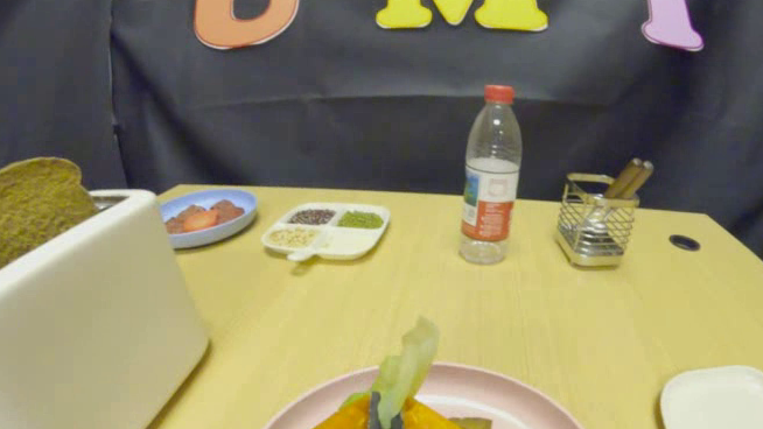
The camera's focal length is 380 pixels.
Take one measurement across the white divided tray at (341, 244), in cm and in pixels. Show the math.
Actual size ≈ 16.9 cm
Edges: (266, 231), (384, 231)
Apparent size = 384 − 266 = 118 px
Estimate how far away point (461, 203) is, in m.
0.650
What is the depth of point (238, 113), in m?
0.758
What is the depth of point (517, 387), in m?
0.235
